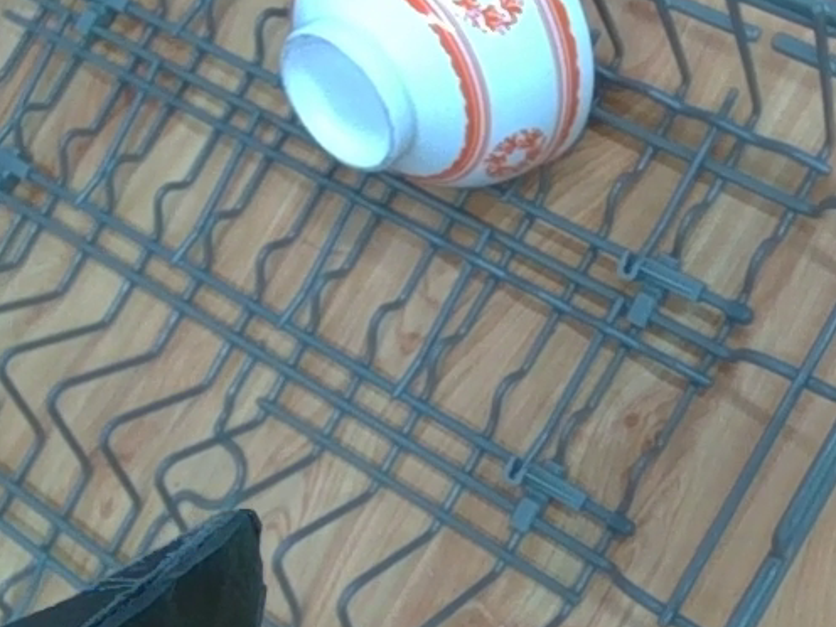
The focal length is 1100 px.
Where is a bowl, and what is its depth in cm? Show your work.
Location: (440, 42)
Endpoints: (290, 1), (589, 33)
Size in pixels = √((589 − 290)² + (33 − 1)²) = 301 px
Actual size ≈ 9.5 cm
Distance from the camera = focal length × actual size ÷ size in pixels = 1100 × 9.5 ÷ 301 = 34.7 cm
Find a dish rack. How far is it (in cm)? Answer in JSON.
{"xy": [88, 324], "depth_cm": 46.2}
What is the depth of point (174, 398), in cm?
43.5
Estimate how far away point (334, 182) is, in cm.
43.1
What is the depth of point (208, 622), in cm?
12.5
